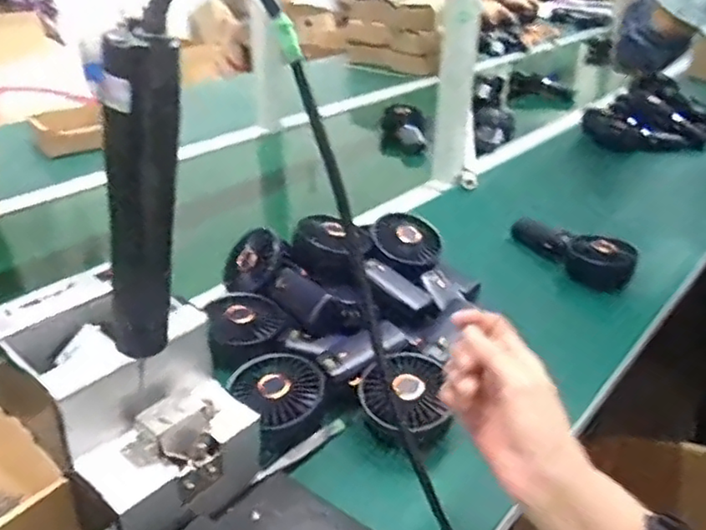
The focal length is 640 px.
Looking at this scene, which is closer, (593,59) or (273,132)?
(273,132)

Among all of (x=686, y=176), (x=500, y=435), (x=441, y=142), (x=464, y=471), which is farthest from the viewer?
(x=686, y=176)

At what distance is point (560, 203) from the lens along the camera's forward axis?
1294 millimetres

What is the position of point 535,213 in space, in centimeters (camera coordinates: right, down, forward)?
(37.4, -10.5, 131.0)

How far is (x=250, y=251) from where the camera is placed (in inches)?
29.47

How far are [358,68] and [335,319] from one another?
3.785 feet

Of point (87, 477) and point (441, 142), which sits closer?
point (87, 477)

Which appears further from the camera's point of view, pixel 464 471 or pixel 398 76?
pixel 398 76

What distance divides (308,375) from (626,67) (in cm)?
86.6

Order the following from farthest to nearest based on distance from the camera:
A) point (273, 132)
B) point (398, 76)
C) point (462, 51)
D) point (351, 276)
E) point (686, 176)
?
point (398, 76) → point (273, 132) → point (686, 176) → point (462, 51) → point (351, 276)

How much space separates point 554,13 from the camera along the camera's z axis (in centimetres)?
203.4

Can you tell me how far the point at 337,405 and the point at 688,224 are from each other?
952 mm

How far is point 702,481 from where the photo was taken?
943 millimetres

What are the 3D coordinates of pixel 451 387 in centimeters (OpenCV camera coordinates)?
(7.1, 8.9, 46.2)

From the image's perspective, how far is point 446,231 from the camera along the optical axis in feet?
4.420

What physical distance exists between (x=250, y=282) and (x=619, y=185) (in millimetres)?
845

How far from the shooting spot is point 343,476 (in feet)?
2.049

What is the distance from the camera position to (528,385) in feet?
1.431

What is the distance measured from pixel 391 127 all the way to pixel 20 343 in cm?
87.9

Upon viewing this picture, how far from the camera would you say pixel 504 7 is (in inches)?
78.73

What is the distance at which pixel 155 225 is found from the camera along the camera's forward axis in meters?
0.370

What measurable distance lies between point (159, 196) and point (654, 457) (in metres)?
0.887

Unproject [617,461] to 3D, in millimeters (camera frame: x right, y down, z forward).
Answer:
(405, 301, 978)
